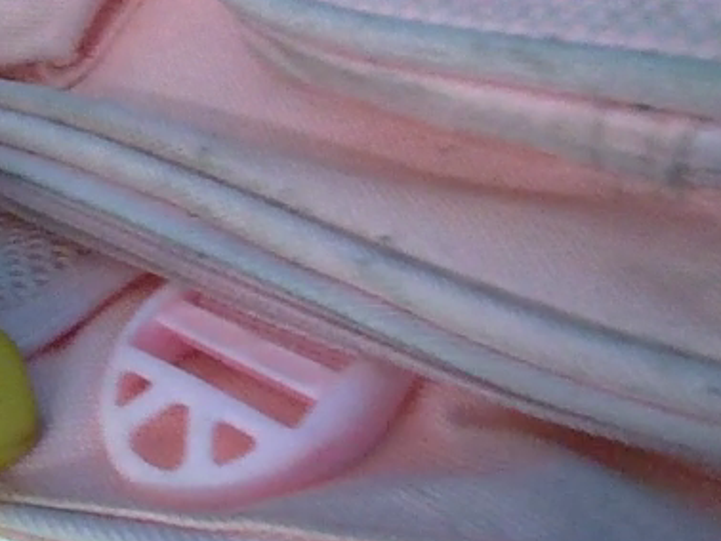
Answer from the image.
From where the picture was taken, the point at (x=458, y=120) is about three inches away.
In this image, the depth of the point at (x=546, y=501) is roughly three inches.
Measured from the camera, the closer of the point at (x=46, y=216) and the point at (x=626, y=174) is the point at (x=626, y=174).
